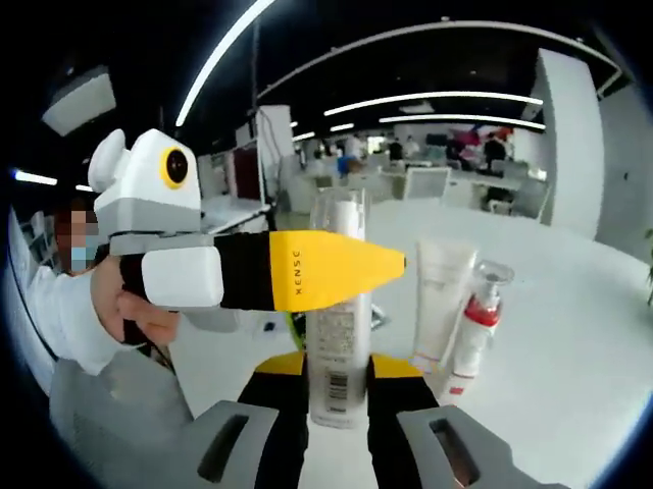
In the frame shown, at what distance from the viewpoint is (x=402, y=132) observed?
348.3 centimetres

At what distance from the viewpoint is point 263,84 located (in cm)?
272.6

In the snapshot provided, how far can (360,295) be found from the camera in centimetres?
9.6

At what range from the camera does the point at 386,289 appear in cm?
43.2

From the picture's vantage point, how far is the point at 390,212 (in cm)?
93.5

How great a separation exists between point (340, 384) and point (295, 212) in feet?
12.430

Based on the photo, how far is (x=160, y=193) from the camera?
84mm

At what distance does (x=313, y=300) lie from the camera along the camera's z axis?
0.221 ft

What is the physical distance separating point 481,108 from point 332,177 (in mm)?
3182

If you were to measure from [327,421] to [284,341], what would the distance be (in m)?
0.265

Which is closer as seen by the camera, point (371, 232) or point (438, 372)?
point (438, 372)

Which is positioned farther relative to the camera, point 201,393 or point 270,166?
point 270,166

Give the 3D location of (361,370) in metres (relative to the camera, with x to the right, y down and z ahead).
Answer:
(0.010, 0.054, 0.091)

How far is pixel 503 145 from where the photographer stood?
2.727m

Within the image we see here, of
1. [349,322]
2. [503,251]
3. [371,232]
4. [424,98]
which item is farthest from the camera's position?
[424,98]

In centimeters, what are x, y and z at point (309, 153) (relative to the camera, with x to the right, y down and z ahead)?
(-61.2, -204.8, 398.5)

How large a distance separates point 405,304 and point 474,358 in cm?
23.7

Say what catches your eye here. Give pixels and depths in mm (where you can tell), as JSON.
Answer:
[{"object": "white tube", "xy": [442, 295], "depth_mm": 194}, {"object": "tall silver bottle", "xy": [338, 306]}, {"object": "red pump bottle", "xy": [476, 323], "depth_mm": 165}]
